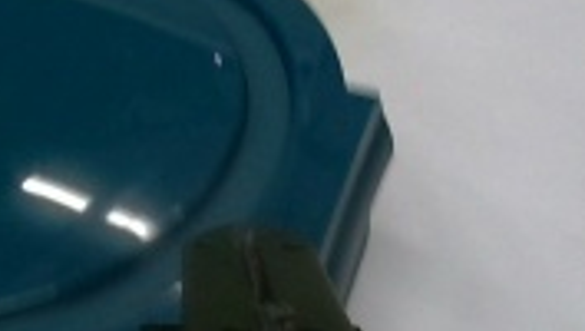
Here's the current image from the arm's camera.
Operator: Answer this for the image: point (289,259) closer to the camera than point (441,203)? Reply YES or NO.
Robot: YES
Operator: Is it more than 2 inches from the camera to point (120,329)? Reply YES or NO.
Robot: YES
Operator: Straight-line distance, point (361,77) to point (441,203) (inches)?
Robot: 2.3
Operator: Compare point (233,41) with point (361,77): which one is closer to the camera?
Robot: point (233,41)
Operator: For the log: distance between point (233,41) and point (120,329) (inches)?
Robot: 3.4
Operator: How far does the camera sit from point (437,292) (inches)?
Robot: 7.8
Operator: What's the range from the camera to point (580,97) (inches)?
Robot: 9.8
